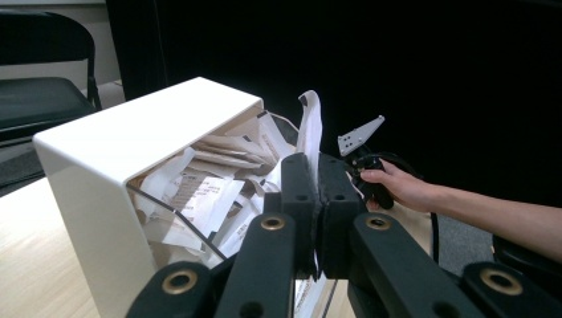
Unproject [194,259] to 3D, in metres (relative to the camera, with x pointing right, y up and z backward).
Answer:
(-0.048, -0.055, -0.159)

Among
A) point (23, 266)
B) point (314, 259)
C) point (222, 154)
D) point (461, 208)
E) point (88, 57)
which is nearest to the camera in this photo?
point (314, 259)

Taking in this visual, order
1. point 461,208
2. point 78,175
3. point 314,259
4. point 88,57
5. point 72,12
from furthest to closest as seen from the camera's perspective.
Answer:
point 72,12
point 88,57
point 461,208
point 78,175
point 314,259

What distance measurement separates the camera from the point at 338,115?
98.6 cm

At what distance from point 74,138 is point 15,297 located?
0.954 ft

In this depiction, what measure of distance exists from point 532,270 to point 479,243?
4.323 feet

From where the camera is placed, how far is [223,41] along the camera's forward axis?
1166 mm

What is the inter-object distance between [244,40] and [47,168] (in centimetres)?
104.8

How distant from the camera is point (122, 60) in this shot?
53.78 inches

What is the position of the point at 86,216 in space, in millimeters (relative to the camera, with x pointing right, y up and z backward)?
(-111, -33, -164)

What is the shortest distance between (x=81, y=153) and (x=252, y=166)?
10.6 centimetres

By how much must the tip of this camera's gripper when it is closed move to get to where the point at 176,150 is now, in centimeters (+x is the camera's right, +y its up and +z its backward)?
(-6.8, 1.2, -4.6)

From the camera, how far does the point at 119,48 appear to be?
1327mm

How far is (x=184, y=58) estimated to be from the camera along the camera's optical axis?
1365 millimetres

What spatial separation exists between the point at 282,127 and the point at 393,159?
0.329 meters

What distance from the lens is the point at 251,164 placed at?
213 millimetres

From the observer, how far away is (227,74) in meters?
1.227

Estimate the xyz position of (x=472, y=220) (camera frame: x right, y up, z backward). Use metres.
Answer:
(0.298, -0.095, -0.444)

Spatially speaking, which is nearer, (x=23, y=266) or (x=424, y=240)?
(x=23, y=266)

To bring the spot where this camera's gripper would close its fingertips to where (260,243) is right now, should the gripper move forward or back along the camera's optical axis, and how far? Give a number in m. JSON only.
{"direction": "back", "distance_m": 0.049}

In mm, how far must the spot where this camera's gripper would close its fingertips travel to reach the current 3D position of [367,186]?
393

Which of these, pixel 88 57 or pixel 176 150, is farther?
pixel 88 57

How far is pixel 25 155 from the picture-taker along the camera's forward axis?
4.642ft

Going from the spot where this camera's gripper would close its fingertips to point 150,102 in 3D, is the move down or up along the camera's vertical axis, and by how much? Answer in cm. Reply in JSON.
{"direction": "up", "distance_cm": 4.7}

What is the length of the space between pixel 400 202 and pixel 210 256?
0.429 meters

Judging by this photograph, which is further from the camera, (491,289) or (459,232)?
(459,232)

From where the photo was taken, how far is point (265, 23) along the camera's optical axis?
3.330 feet
